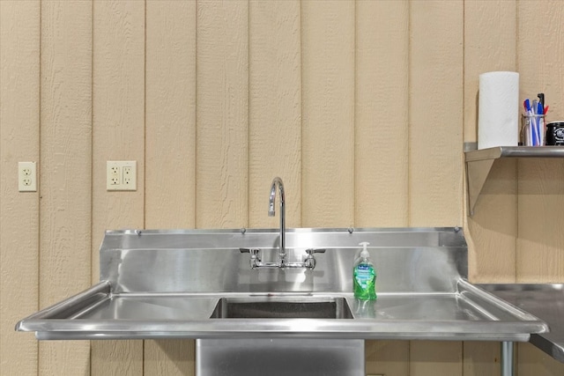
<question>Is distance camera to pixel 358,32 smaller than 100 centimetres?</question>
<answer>no</answer>
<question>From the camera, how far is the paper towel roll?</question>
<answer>about 232 centimetres</answer>
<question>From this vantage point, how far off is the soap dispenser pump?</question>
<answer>about 226 centimetres</answer>
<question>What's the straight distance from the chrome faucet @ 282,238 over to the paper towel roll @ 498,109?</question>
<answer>about 91 centimetres</answer>
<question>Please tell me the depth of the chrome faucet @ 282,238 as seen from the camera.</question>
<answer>about 229 centimetres</answer>
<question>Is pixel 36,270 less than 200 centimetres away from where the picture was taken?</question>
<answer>no</answer>
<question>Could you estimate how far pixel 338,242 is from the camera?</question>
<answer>about 239 centimetres</answer>
